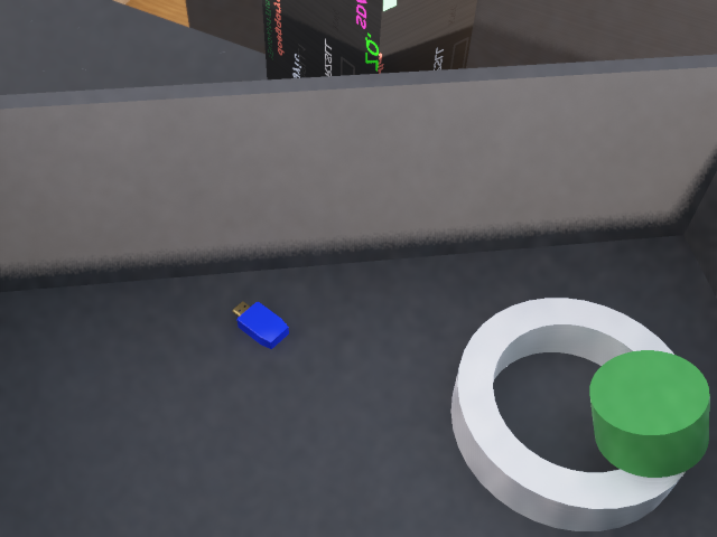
### What's the camera depth reading for the plug at [261, 323] (m)? Roughly is fine. Answer in a sentence.
That's 0.40 metres.

### Give me the range from the camera to pixel [72, 150]. Answer in m. Roughly is fine. Answer in a sentence.
That's 0.35 metres.

### Report the depth value at the cylinder at [650, 413]. Answer in m. Roughly is fine. Answer in a sentence.
The camera is 0.33 metres from the cylinder at [650, 413].

### How far is it from pixel [363, 34] over to the plug at [261, 323] (m)? Roughly is fine. Tell me briefly.
About 0.15 metres, straight-line.

### Measure how far the cylinder at [650, 413] and pixel [317, 258] are from each other. Answer in m. Roughly is fine. Tell me briefly.
Approximately 0.19 metres.

### Please compare pixel [709, 258] and pixel [329, 120] and say which is nearer to the camera. Answer in a sentence.
Pixel [329, 120] is closer.

